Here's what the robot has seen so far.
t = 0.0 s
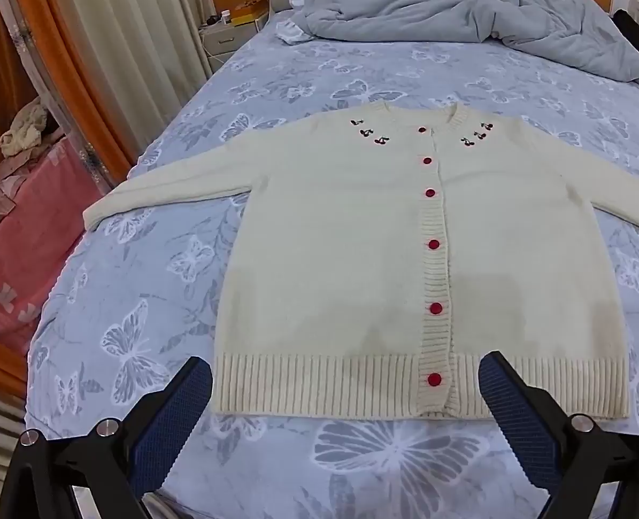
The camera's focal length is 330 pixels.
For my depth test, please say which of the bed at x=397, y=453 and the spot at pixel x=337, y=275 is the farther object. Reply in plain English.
Farther: the spot at pixel x=337, y=275
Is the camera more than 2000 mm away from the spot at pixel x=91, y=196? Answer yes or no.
No.
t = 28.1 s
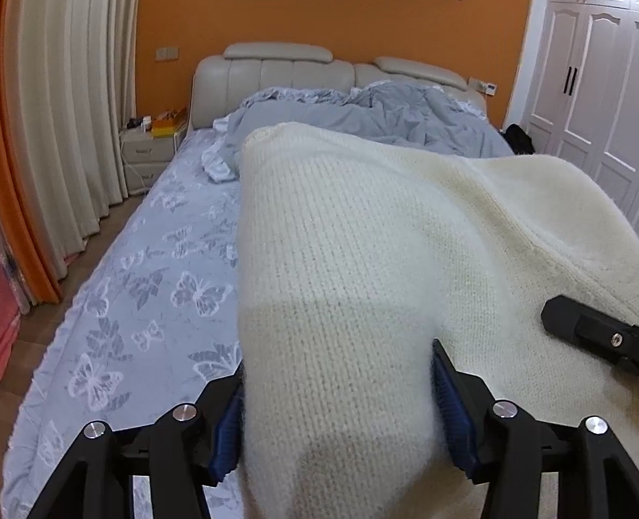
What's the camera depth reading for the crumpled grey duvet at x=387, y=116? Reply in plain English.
About 1494 mm.
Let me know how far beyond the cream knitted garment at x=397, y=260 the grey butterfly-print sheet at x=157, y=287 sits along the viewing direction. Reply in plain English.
Estimated 526 mm.
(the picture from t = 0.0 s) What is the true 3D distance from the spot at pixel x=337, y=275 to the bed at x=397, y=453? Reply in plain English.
It comes to 203 mm.
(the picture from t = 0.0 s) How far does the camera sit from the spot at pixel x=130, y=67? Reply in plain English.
That's 1125 mm.
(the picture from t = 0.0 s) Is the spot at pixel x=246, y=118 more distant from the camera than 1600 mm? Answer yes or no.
No.
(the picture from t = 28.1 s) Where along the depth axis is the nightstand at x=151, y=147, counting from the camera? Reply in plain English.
The nightstand at x=151, y=147 sits about 1658 mm away.
